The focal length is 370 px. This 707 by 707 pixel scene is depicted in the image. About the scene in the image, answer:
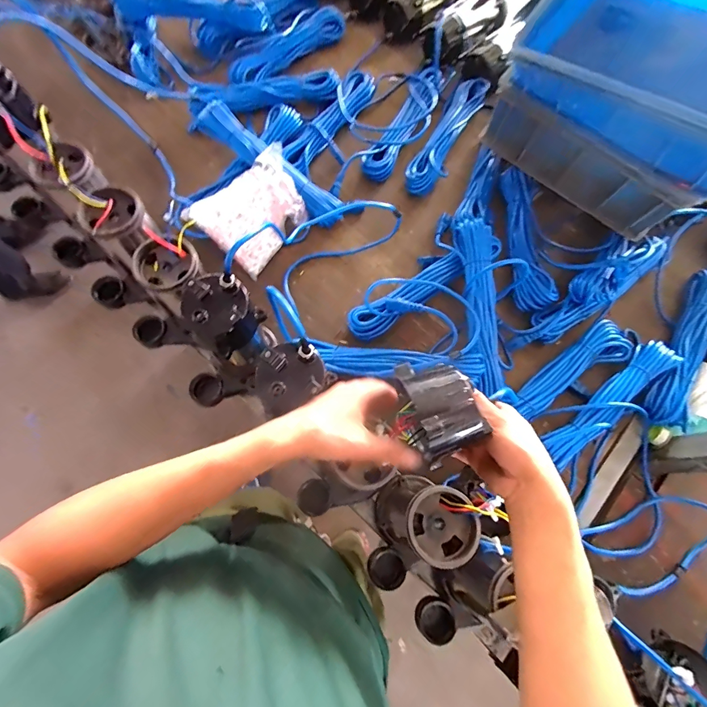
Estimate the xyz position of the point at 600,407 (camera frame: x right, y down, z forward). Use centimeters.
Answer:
(43.6, 9.4, 67.1)

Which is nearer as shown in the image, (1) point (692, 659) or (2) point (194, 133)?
(1) point (692, 659)

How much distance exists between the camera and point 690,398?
0.719 metres

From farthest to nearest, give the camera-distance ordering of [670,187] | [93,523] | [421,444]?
1. [670,187]
2. [421,444]
3. [93,523]

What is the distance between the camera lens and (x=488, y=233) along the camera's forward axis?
70.2 centimetres

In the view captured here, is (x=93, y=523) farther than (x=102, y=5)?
No

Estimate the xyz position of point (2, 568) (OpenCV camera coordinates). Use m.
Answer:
(-0.270, 0.165, 0.282)

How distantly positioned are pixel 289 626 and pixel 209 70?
1202 mm

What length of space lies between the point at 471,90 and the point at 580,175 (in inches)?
14.60

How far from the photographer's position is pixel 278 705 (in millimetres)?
264

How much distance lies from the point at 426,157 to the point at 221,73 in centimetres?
57.7

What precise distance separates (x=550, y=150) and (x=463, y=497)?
0.695 meters

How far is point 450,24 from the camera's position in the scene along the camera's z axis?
0.915 metres

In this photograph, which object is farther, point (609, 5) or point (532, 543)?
point (609, 5)

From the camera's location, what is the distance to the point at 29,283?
4.686 ft

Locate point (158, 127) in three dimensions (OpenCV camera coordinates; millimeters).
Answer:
(-469, -542, 862)

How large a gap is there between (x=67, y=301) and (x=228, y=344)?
144.7cm

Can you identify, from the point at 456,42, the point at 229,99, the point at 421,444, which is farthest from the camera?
the point at 456,42

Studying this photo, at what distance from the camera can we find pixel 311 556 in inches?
19.20

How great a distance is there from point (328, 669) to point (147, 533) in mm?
196

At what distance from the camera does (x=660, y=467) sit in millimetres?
687

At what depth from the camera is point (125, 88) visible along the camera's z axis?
0.832m

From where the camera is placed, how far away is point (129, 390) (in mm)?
1470
